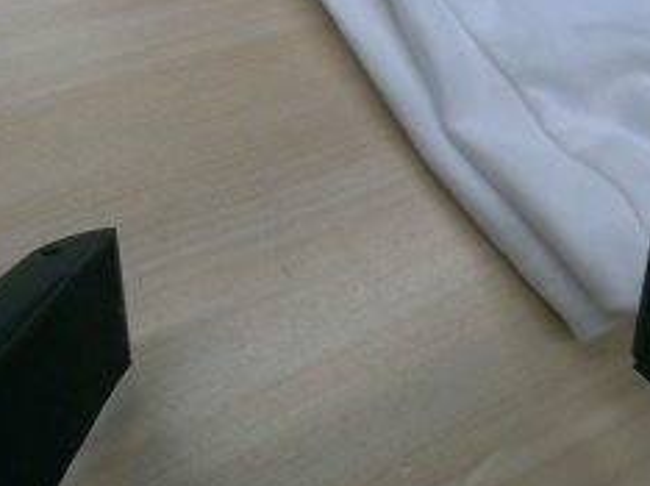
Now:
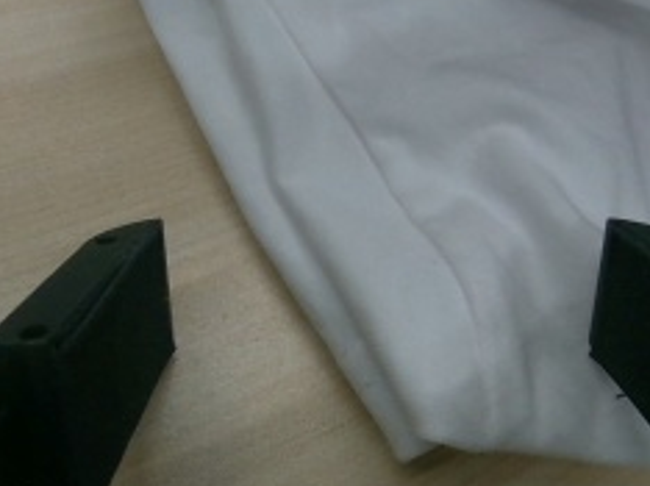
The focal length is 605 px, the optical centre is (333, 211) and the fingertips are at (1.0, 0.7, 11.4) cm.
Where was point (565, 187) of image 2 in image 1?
out of view
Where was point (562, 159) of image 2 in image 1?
out of view
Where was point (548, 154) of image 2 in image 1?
out of view
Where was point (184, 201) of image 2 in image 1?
[365, 144]
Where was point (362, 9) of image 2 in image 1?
out of view
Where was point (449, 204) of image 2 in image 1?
[598, 139]
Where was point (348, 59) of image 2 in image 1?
[499, 24]
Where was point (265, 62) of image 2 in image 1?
[431, 28]
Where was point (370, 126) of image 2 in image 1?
[524, 78]
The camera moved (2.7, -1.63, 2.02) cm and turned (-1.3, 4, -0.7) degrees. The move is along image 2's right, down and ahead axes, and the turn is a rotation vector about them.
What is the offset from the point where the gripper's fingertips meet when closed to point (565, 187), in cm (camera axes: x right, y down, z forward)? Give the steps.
Same point in image 1: out of view, so can't triangulate
Estimated depth ≈ 10.9 cm
Right of the camera = (x - centre x) × depth / focal length = (565 - 333) × 10.9 / 605 = 4.2 cm
Down from the camera = (y - centre y) × depth / focal length = (187 - 211) × 10.9 / 605 = -0.4 cm
From the fingertips = (right, down, depth) - fingertips = (4.2, -0.4, 10.9) - (1.0, 0.7, 11.4) = (3.2, -1.1, -0.5) cm
Between the fingers? maybe
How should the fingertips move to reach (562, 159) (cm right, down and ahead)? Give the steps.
Same point in image 1: out of view, so can't triangulate
Estimated depth ≈ 11.6 cm
Right of the camera = (x - centre x) × depth / focal length = (562 - 333) × 11.6 / 605 = 4.4 cm
Down from the camera = (y - centre y) × depth / focal length = (159 - 211) × 11.6 / 605 = -1.0 cm
From the fingertips = (right, down, depth) - fingertips = (4.4, -1.0, 11.6) - (1.0, 0.7, 11.4) = (3.4, -1.7, 0.2) cm
Between the fingers? maybe
